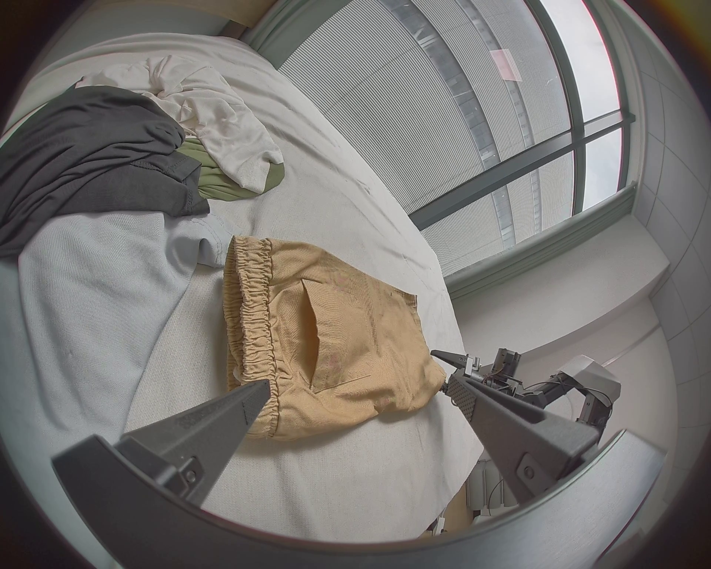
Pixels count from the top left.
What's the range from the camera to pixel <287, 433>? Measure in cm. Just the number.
11.8
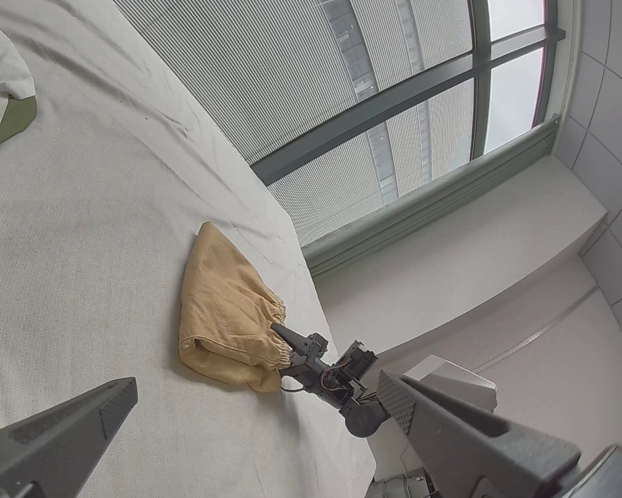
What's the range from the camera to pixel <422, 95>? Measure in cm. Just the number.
130.0
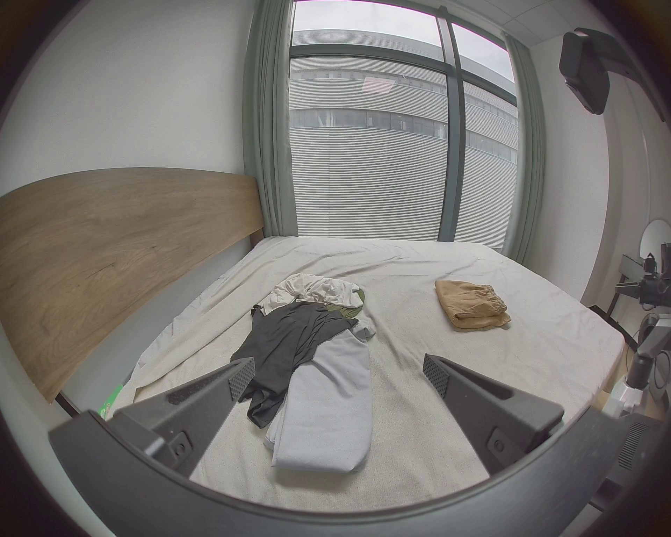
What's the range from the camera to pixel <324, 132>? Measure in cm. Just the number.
121.5
